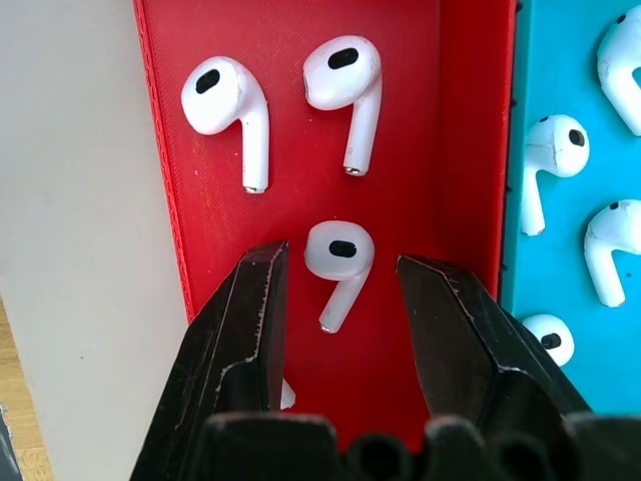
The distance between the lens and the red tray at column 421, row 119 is 3.9 inches.
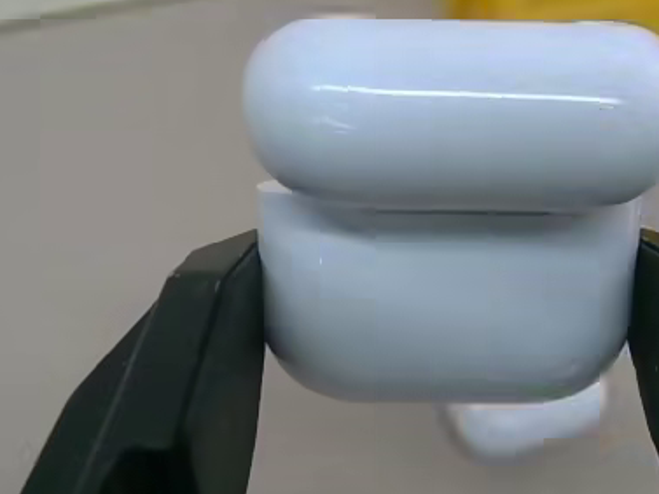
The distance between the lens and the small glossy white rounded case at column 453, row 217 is 3.2 inches.
